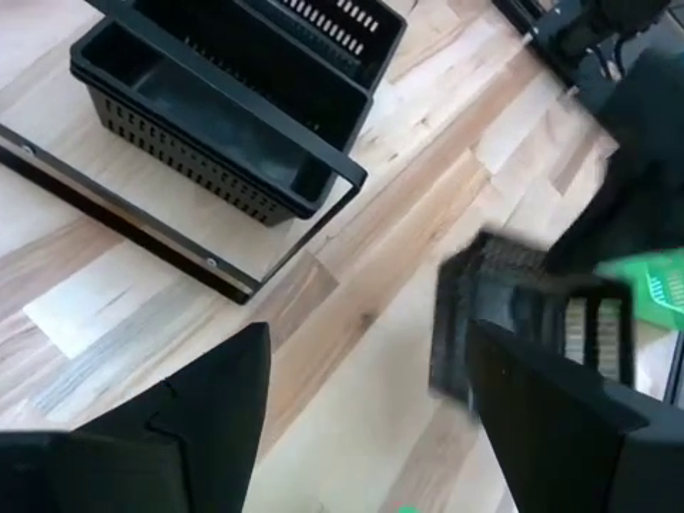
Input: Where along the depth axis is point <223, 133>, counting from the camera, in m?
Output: 0.318 m
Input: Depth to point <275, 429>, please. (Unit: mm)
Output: 318 mm
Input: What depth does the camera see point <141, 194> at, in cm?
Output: 28.7 cm
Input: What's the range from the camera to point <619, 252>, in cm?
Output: 27.6 cm
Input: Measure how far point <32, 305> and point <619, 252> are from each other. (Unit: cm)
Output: 35.4 cm
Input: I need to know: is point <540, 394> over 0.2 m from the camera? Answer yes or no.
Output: no
